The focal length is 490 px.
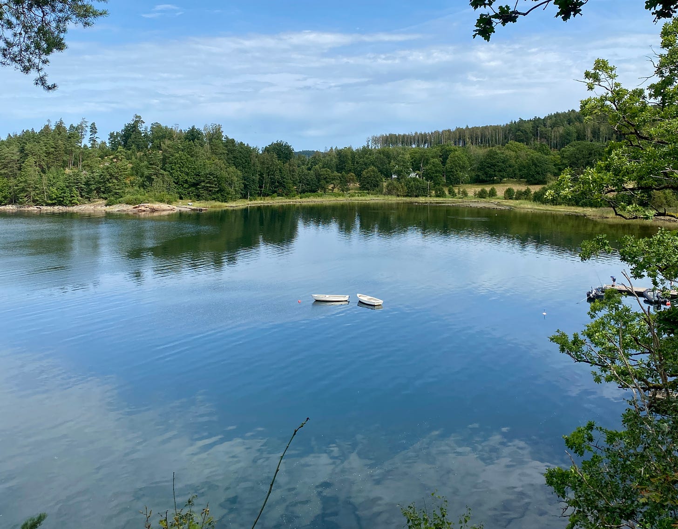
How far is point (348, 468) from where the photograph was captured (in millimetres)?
20906

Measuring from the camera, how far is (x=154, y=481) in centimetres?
2005

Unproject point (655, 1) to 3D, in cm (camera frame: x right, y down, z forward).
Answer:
(503, -418, 774)

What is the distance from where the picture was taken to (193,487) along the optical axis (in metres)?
19.6

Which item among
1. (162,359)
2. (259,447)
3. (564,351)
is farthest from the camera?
(162,359)

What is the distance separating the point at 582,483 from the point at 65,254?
68.5m

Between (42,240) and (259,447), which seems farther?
(42,240)

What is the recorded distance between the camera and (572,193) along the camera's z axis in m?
16.8

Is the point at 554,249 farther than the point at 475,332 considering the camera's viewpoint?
Yes

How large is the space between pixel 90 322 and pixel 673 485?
132 feet

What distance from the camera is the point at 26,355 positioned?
32.9 metres

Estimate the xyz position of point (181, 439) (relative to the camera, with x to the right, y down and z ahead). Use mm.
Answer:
(-7460, 8298, 23062)

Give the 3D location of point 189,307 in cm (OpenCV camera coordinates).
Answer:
(-1336, 385, 4350)

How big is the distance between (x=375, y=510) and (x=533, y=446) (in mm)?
9032

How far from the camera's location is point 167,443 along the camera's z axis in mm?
22719

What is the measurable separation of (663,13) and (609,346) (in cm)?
1004

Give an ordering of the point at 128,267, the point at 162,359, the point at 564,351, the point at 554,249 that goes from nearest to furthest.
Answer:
the point at 564,351
the point at 162,359
the point at 128,267
the point at 554,249

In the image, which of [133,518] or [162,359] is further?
[162,359]

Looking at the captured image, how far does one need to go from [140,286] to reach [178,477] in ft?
111

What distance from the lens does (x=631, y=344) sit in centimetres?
1574

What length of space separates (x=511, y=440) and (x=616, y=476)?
38.4ft

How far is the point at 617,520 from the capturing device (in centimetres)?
1024

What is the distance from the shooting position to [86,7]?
11734 mm
